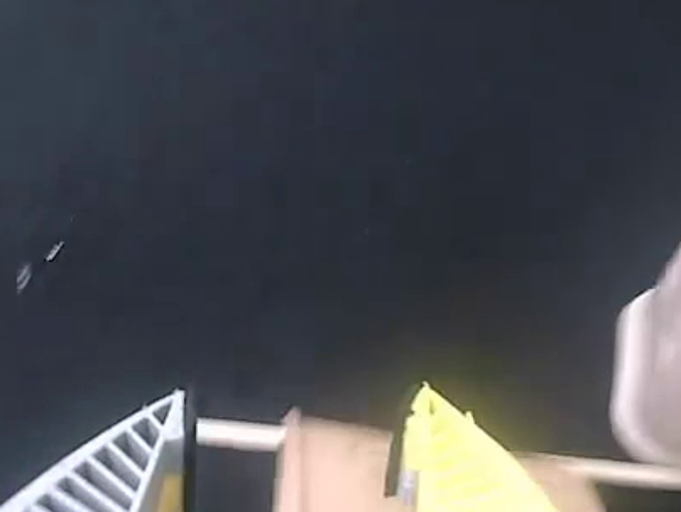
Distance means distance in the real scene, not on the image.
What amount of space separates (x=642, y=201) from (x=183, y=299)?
7.61 inches

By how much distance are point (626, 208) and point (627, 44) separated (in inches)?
3.79

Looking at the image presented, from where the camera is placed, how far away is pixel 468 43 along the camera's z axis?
1.261 feet

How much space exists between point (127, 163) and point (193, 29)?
90 mm

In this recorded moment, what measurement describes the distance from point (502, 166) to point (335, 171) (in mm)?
72

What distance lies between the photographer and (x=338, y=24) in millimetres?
394

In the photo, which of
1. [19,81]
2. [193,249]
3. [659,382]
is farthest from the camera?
[19,81]

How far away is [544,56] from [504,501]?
31.2 centimetres

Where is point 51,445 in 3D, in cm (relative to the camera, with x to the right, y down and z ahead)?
(-10.9, 7.1, 28.0)

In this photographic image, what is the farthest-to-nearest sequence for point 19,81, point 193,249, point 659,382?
point 19,81 > point 193,249 > point 659,382

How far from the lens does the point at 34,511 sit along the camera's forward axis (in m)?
0.09

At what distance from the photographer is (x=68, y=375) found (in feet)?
0.97

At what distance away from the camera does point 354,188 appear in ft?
1.11

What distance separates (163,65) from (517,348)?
0.727ft

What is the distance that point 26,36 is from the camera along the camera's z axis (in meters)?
0.40

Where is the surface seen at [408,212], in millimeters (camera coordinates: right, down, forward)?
(29, -19, 332)

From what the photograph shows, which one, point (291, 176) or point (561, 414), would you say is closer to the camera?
point (561, 414)

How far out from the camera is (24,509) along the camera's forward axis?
0.299 feet

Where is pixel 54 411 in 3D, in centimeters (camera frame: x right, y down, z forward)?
(-11.0, 6.0, 28.7)

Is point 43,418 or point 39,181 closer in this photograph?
point 43,418

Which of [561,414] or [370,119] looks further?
[370,119]

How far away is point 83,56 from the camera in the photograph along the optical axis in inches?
15.35

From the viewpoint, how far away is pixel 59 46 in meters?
0.40
